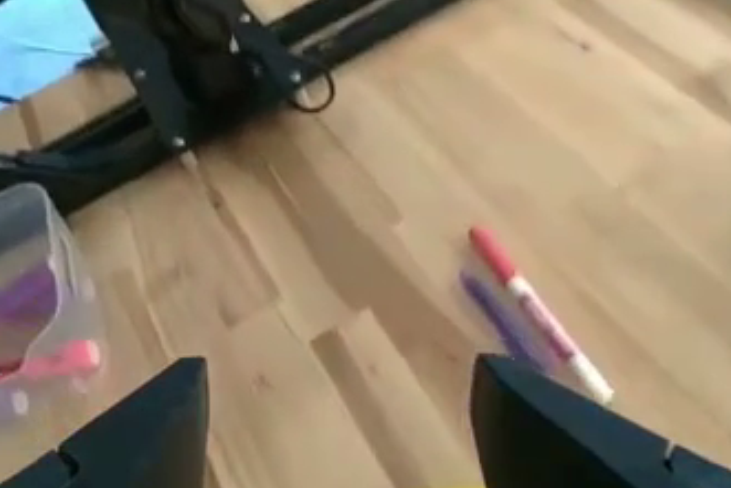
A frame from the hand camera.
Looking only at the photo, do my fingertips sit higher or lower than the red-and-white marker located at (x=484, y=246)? Lower
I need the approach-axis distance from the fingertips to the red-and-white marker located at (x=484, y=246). Roughly 13.2 in
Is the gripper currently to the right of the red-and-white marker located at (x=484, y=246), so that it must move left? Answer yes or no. No
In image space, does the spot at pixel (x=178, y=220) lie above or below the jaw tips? Above
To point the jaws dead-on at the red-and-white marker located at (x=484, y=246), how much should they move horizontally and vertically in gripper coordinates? Right by 4.6 in and down by 3.7 in
